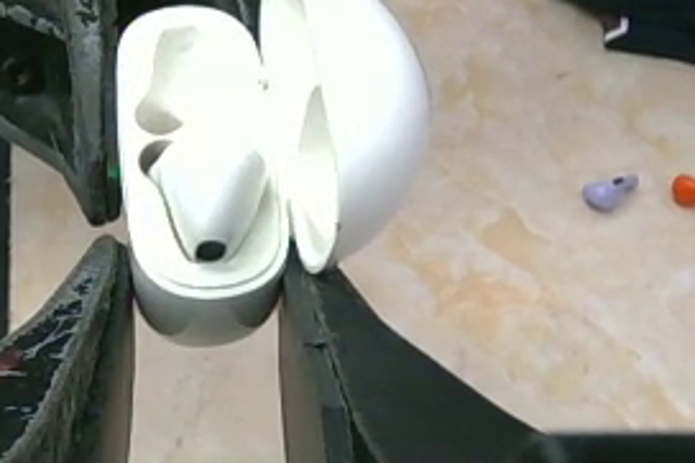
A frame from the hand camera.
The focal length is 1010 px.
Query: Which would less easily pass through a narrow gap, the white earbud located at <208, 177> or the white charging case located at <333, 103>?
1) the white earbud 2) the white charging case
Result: 2
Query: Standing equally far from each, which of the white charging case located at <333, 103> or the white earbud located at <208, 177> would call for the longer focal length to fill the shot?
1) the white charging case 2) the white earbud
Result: 2
